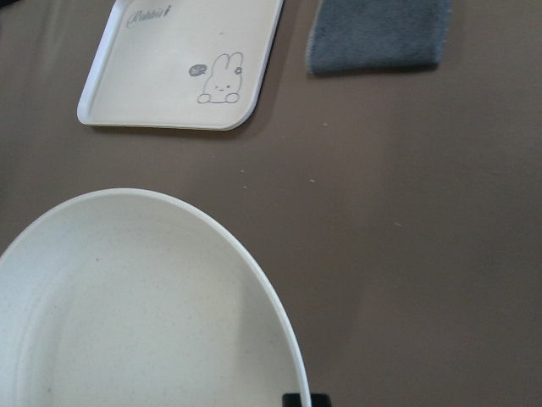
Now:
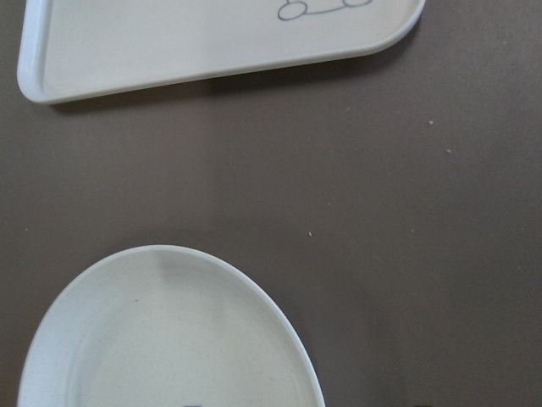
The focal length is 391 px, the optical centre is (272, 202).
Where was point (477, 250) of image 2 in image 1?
[260, 226]
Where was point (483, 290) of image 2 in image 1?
[256, 248]
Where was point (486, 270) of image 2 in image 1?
[260, 237]
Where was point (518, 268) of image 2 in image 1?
[275, 239]
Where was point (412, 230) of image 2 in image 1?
[236, 209]
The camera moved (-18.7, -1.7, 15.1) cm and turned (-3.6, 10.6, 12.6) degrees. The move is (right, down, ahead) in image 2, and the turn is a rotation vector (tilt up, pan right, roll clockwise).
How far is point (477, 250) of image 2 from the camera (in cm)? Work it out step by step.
Same point in image 1: (260, 226)
Lens distortion: small
Without the rotation = (260, 226) rotated by (3.6, -10.6, -12.6) degrees = (190, 212)
Parallax in x = 190 - 477 = -287 px
Pixels from centre = 190 - 272 = -82 px
Depth = (focal length * move right - pixels from centre * move ahead) / parallax = (391 * (-18.7) - (-82) * 15.1) / (-287) = (-7311.7 - (-1238.2)) / (-287) = -6073.5 / (-287) = 21.2 cm
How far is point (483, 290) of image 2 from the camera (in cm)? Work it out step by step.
Same point in image 1: (256, 248)
Lens distortion: small
Without the rotation = (256, 248) rotated by (3.6, -10.6, -12.6) degrees = (191, 235)
Parallax in x = 191 - 483 = -292 px
Pixels from centre = 191 - 272 = -81 px
Depth = (focal length * move right - pixels from centre * move ahead) / parallax = (391 * (-18.7) - (-81) * 15.1) / (-292) = (-7311.7 - (-1223.1)) / (-292) = -6088.6 / (-292) = 20.9 cm
